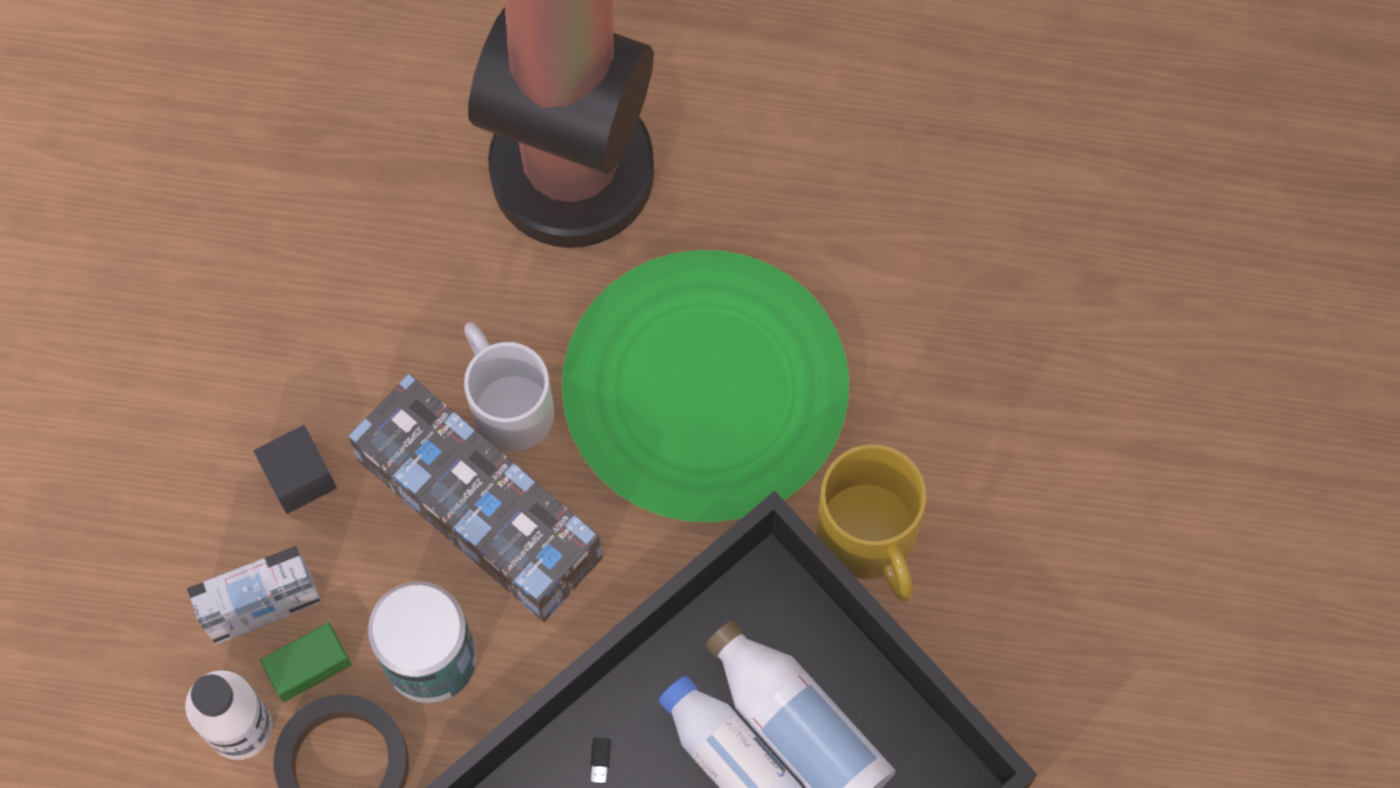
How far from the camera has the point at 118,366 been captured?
2.179 m

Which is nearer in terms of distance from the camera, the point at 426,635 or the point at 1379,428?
the point at 426,635

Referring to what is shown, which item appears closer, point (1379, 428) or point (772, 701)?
point (772, 701)

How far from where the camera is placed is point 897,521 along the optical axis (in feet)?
6.989

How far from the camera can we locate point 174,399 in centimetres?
217.0

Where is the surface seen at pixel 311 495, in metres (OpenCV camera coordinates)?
(-0.315, 0.082, 2.128)

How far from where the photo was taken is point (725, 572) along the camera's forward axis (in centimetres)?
211.7

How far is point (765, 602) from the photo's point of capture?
6.924 feet

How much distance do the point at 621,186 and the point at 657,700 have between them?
1.416 ft

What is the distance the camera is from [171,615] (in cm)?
211.2

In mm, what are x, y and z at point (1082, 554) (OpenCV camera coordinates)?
(310, 130, 2125)

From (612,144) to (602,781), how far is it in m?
0.499

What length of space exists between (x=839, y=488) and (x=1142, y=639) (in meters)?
0.271

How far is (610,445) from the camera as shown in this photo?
214.4cm

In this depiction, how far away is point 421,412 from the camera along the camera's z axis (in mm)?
2092

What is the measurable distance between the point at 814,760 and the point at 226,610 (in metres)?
0.471
